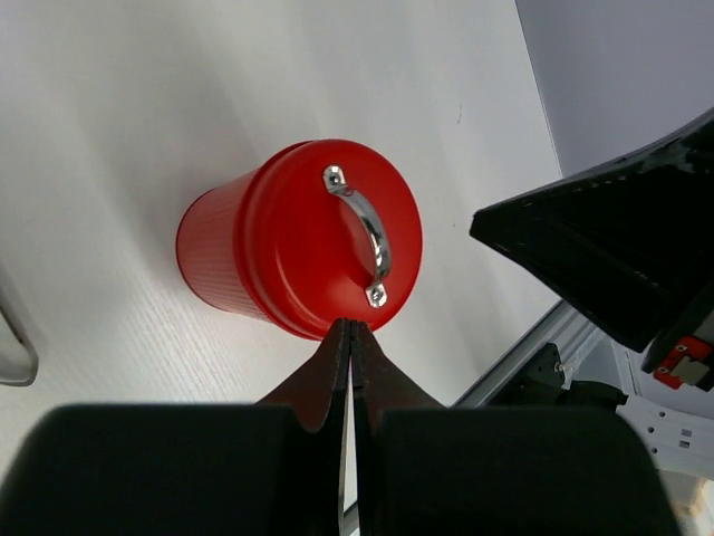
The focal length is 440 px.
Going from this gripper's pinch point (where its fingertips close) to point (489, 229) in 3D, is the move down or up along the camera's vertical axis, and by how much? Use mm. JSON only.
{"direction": "up", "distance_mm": 37}

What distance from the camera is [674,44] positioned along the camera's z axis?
530 millimetres

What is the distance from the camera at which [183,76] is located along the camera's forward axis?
329 millimetres

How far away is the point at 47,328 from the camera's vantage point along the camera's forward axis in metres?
0.283

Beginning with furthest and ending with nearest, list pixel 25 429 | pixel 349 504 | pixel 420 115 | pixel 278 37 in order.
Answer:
pixel 420 115, pixel 278 37, pixel 25 429, pixel 349 504

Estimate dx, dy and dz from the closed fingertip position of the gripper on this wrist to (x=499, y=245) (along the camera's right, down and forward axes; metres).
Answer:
(0.061, -0.031, 0.033)

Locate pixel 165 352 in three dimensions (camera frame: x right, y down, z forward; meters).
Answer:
(-0.145, 0.060, 0.325)

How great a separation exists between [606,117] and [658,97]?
0.222ft

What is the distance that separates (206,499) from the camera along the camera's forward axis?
29mm

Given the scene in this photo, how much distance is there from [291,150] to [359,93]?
0.760 feet

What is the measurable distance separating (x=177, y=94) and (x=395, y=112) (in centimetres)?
21.6

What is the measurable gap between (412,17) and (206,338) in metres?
0.388

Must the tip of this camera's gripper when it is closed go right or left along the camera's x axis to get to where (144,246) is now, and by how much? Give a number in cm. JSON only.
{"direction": "left", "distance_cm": 15.4}

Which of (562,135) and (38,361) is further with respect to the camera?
(562,135)

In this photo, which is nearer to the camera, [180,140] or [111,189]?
[111,189]

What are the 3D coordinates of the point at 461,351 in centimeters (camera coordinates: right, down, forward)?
(12.1, 9.4, 51.5)

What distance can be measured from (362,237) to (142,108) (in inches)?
8.36

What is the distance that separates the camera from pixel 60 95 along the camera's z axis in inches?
11.18

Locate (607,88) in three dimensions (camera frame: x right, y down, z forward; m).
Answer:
(0.349, -0.257, 0.604)

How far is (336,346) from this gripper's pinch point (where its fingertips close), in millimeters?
38

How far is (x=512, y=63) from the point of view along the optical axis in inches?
22.11

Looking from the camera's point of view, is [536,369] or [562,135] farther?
[562,135]

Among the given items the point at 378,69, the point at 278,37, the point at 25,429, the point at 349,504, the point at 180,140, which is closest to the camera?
the point at 349,504

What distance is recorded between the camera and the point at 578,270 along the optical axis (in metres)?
0.162

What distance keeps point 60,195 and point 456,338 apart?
0.406 meters

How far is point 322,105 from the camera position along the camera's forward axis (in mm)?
400

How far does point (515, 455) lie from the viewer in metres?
0.031
